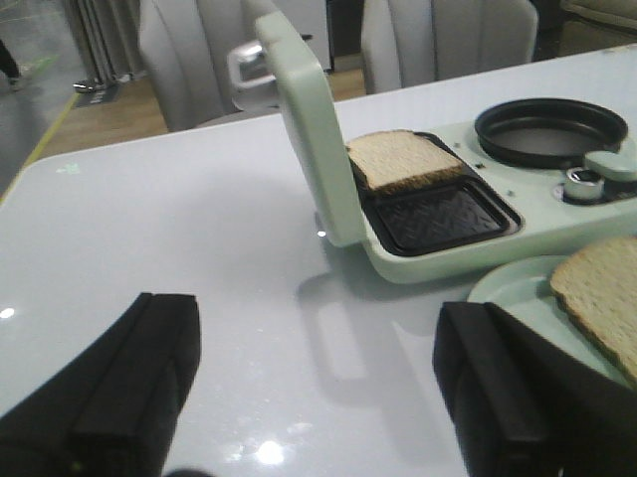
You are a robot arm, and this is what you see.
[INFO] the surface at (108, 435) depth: 69 mm
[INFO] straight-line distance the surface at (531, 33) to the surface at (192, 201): 1055 mm
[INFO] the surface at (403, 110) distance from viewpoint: 857 mm
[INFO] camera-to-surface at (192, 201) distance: 684 mm
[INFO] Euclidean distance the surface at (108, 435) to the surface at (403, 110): 836 mm
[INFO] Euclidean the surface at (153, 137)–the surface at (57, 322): 456 mm
